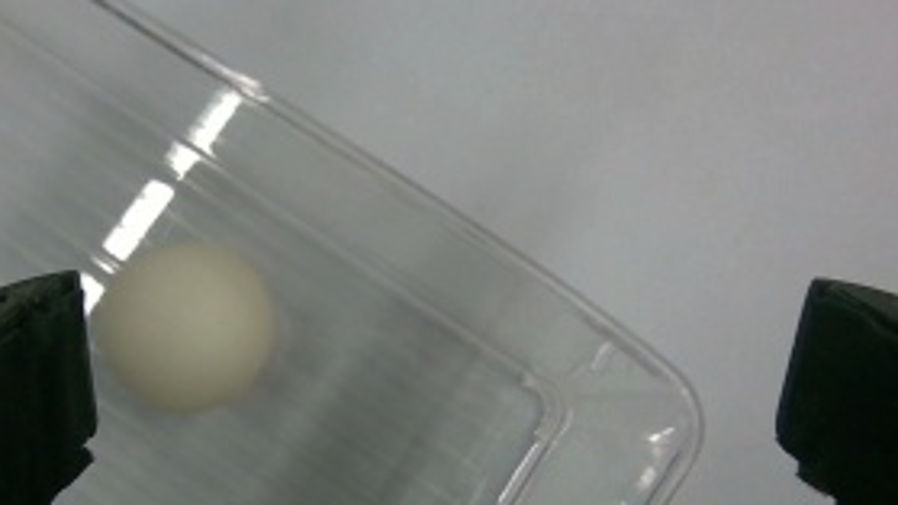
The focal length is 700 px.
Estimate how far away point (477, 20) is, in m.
0.203
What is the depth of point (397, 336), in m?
0.191
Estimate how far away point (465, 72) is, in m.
0.201
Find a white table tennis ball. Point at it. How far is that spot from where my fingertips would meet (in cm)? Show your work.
Where the fingertips would meet: at (429, 320), depth ≈ 11.4 cm
White table tennis ball: at (188, 313), depth ≈ 19.0 cm
Ahead = object depth − fingertip depth = 19.0 − 11.4 = 7.6 cm
Right of the fingertips ≈ -5.9 cm
Down from the fingertips ≈ 0.3 cm
Distance = √(ahead² + right² + down²) = √(7.6² + (-5.9)² + 0.3²) = 9.6 cm
